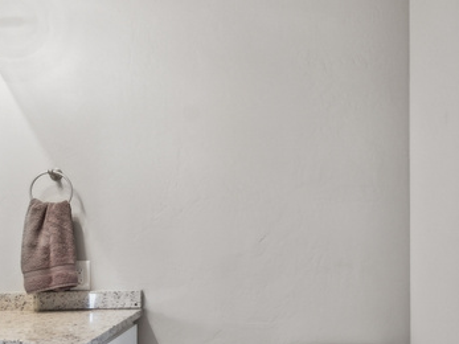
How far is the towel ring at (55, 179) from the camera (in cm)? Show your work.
Opposite edges: (29, 187), (74, 187)
True size ≈ 17.6 cm
Apparent size = 74 - 29 = 45 px
Focal length ≈ 560 px
Depth = focal length * true size / apparent size = 560 * 17.6 / 45 = 219.0 cm
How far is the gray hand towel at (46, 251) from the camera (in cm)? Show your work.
Opposite edges: (39, 199), (45, 292)
True size ≈ 34.8 cm
Apparent size = sqrt((45 - 39)^2 + (292 - 199)^2) = 93 px
Depth = focal length * true size / apparent size = 560 * 34.8 / 93 = 209.5 cm
